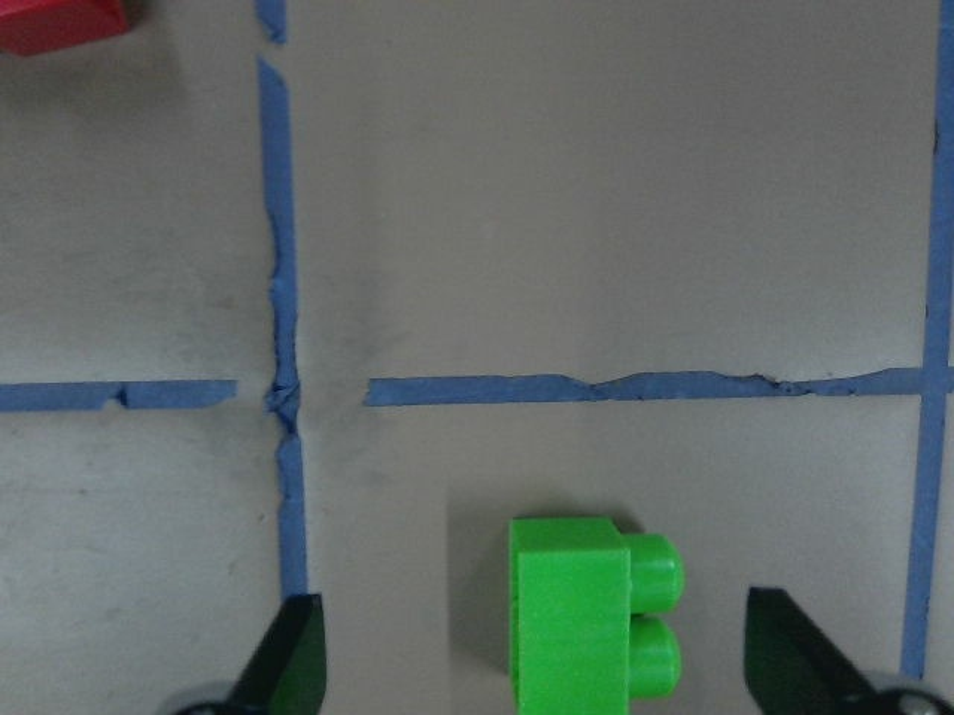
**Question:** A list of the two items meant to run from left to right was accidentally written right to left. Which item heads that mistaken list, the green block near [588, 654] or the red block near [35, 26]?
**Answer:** the green block

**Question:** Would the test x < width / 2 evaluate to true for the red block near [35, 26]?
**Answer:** yes

